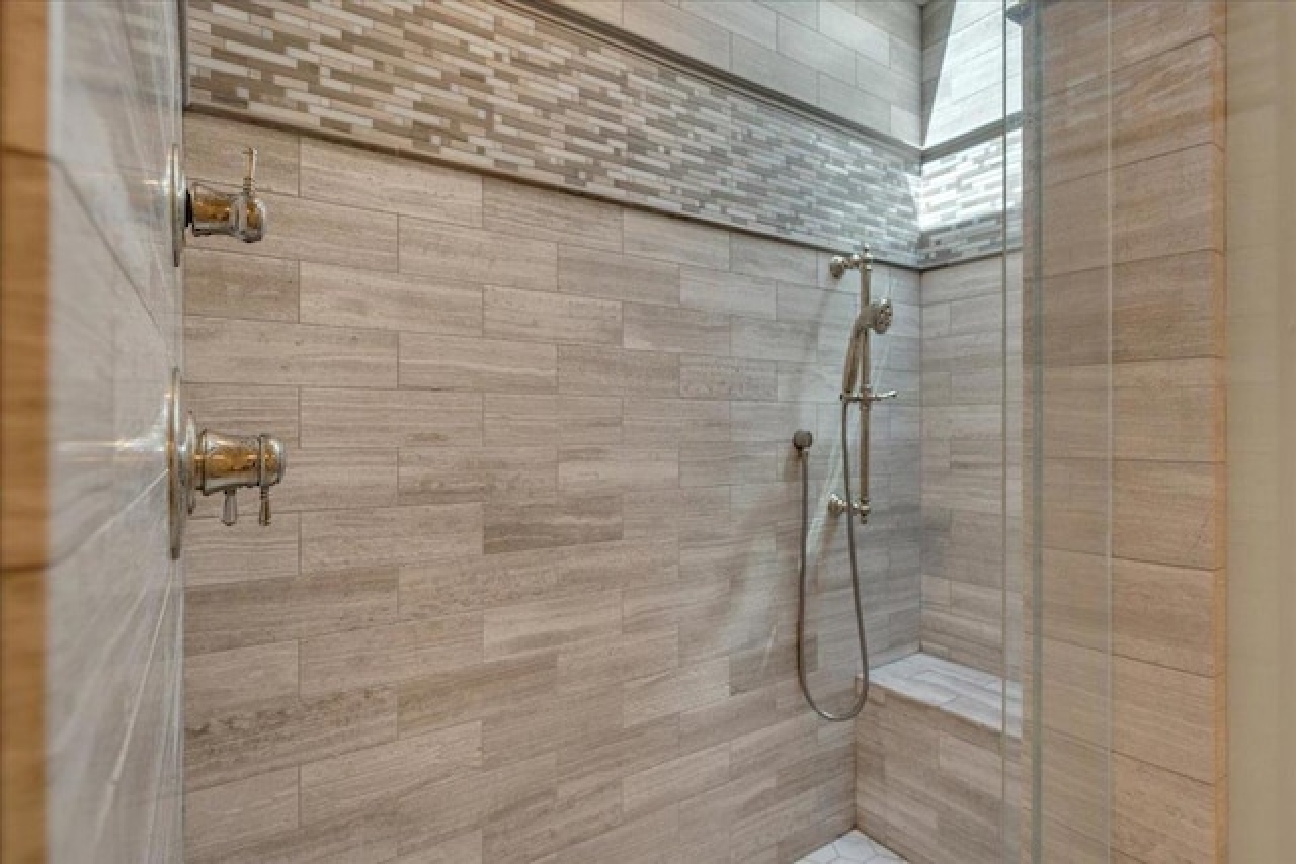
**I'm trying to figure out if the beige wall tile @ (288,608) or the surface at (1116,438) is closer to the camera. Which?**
the surface at (1116,438)

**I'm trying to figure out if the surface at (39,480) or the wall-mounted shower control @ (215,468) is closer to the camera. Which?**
the surface at (39,480)

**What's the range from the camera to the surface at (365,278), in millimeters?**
1163 millimeters

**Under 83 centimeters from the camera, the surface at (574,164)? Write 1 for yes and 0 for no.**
0

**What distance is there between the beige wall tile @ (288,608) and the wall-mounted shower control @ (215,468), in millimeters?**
435 millimeters

